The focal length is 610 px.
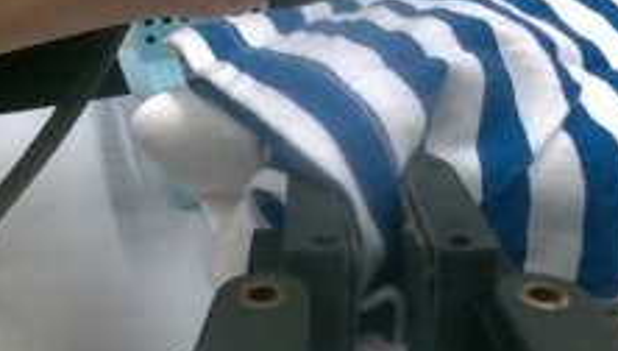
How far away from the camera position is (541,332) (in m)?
0.063

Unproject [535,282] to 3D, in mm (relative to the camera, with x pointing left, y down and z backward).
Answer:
(-27, 13, -71)

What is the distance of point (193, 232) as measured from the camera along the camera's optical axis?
0.353 meters

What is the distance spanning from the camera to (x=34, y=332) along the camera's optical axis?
29.8 cm

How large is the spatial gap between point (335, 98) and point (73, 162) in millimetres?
340

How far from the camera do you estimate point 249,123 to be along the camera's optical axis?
11.0cm

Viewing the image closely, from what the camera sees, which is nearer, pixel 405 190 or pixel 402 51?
pixel 405 190

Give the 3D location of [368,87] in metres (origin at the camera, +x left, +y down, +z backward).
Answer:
(-0.011, -0.016, -0.109)

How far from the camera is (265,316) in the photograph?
0.067 m

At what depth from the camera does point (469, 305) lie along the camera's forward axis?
77mm

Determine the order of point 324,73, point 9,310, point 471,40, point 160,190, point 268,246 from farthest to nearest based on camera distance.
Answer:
point 160,190
point 9,310
point 471,40
point 324,73
point 268,246

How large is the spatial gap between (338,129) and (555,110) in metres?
0.051

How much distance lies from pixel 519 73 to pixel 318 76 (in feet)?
0.152

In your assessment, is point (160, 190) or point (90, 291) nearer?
point (90, 291)

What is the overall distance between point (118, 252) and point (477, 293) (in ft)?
0.969

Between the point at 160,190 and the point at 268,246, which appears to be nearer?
the point at 268,246

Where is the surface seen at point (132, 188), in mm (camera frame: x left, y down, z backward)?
(112, 8, -383)

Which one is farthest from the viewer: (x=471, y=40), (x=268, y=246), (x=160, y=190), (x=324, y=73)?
(x=160, y=190)

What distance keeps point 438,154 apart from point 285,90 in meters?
0.033

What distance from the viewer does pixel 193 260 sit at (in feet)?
1.103

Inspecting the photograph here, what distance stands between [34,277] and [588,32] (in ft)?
0.964

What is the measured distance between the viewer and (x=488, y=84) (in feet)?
0.399

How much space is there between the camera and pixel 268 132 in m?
0.103
